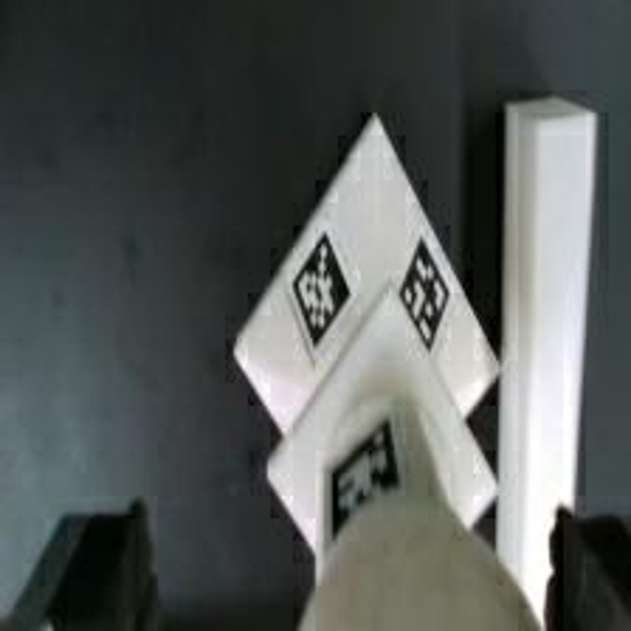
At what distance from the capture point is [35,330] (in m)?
0.213

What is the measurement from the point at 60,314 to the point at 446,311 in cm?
18.0

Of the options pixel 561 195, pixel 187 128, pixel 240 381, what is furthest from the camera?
pixel 240 381

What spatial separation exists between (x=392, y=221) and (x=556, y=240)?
0.208 ft

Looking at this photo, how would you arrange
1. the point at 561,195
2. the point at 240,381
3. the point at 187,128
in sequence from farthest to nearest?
the point at 240,381 → the point at 187,128 → the point at 561,195

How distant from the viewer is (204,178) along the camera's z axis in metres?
0.199

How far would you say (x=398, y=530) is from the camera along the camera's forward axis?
3.97 inches

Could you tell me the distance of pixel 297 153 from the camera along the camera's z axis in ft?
0.647

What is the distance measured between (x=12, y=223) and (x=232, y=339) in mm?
103

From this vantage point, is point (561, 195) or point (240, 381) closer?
point (561, 195)

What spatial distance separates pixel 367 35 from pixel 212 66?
6.6 centimetres

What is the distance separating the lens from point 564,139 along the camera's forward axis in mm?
165

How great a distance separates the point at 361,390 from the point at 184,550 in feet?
0.444

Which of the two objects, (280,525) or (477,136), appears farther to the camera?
(280,525)

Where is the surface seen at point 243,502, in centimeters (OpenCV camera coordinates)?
(-4.0, 5.7, 23.3)

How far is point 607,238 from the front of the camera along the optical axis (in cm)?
20.5

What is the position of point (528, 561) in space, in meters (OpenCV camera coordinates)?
(0.095, 0.065, 0.204)

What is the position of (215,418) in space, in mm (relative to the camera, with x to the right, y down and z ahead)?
(-52, 30, 223)

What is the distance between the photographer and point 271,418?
0.223m

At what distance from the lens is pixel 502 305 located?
0.691ft

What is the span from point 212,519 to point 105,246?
94mm

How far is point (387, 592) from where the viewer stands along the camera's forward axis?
9.1cm
